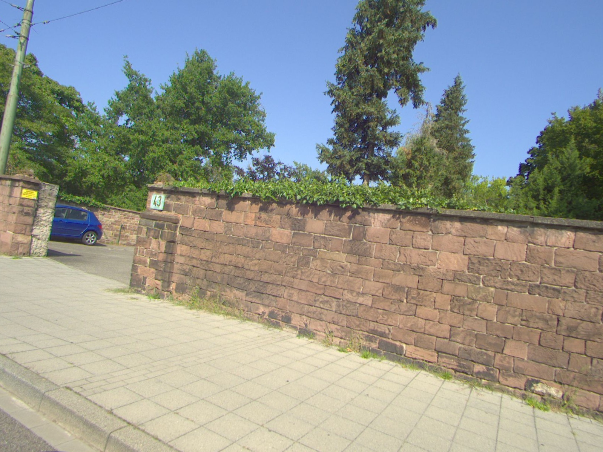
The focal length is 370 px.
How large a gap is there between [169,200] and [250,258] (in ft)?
7.43

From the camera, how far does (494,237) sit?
14.3 ft

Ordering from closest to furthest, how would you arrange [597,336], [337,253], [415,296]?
1. [597,336]
2. [415,296]
3. [337,253]

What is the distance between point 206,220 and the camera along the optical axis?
6709mm

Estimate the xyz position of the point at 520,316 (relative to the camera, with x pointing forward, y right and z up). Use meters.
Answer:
(4.13, 2.50, -0.99)

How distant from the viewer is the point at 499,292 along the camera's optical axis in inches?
167

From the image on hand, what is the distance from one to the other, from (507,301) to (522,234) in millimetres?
767

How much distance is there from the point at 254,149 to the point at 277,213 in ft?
100

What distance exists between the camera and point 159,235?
7117 mm

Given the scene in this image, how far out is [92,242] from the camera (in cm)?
1662

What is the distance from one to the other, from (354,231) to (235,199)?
2264 mm

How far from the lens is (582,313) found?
382cm

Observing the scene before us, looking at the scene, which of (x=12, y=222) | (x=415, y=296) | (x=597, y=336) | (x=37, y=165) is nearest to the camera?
(x=597, y=336)

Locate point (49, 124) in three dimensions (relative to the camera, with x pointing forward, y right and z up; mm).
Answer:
(29144, -19117, 7401)

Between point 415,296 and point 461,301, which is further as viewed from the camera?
point 415,296

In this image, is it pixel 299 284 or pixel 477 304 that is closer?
pixel 477 304

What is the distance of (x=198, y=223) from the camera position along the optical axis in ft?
22.3

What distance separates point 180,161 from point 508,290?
28259 millimetres

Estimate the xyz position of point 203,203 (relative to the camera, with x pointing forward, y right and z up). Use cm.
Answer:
(675, -175, 38)

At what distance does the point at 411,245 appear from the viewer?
190 inches

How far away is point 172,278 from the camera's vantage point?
6940mm

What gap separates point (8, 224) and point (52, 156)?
2484 centimetres

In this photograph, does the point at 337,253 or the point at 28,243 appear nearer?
the point at 337,253
